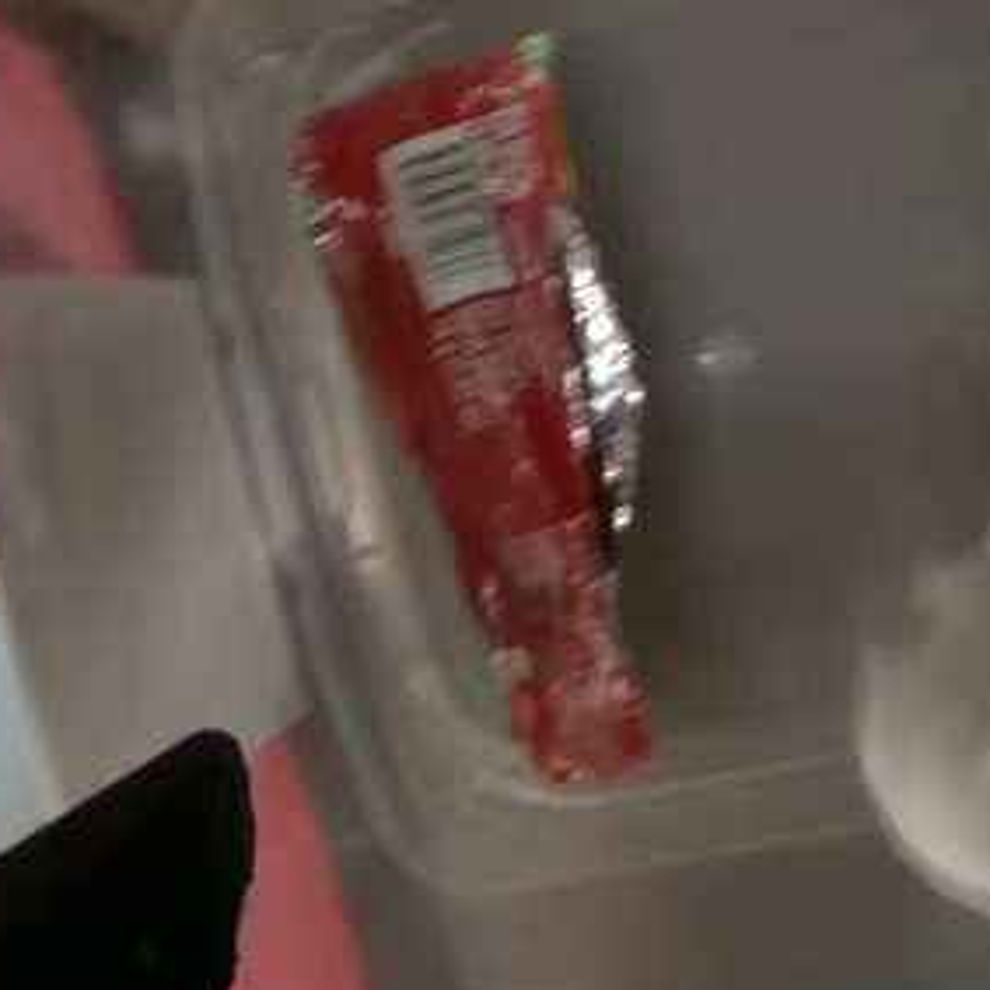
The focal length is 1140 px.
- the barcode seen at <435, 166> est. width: 1.8 centimeters
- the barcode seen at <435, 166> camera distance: 21.2 centimeters
